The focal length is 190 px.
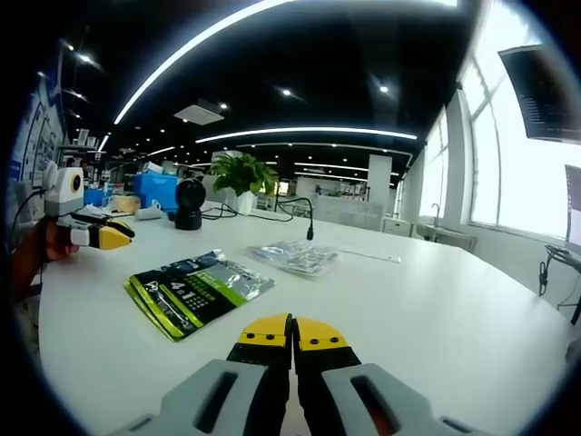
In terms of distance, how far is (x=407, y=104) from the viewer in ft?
8.195

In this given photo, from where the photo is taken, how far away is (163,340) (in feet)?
0.338

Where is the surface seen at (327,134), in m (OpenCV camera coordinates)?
(0.667, -2.232, 4.429)

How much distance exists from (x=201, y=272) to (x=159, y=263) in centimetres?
8.9

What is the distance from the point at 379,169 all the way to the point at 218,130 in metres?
4.671

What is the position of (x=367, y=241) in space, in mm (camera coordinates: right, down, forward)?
(231, 60, 639)

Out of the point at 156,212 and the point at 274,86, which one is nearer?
the point at 156,212

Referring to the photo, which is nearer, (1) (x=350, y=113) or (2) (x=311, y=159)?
(1) (x=350, y=113)

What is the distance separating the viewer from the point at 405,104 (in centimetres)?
249.1

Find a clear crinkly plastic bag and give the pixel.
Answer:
(298, 258)

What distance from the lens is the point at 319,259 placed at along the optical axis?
0.335 metres

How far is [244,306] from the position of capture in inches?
7.30

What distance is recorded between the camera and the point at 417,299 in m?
0.235

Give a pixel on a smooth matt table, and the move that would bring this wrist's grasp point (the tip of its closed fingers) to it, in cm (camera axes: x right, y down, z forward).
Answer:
[436,309], offset (17.9, 6.5, 7.3)

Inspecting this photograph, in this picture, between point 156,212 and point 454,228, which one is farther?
point 454,228

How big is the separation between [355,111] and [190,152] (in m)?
5.036

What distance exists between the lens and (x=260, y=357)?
6.2cm

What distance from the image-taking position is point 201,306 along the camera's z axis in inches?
6.09

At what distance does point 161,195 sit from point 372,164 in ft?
17.430
